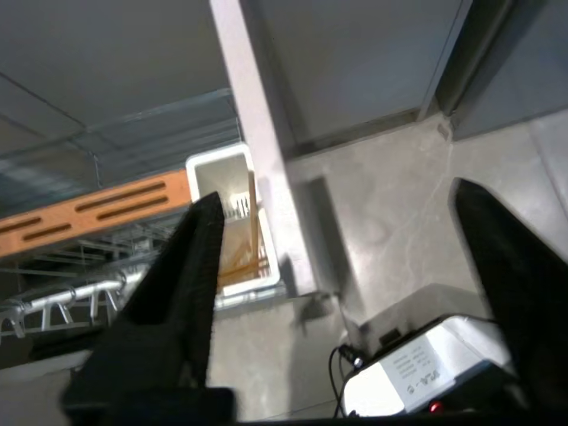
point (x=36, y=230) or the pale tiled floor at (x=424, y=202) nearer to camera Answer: point (x=36, y=230)
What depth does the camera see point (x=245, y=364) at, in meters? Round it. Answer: 0.95
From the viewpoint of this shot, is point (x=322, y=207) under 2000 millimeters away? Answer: yes
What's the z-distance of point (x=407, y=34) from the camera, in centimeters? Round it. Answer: 63
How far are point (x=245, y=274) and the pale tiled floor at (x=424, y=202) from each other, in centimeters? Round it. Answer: 66
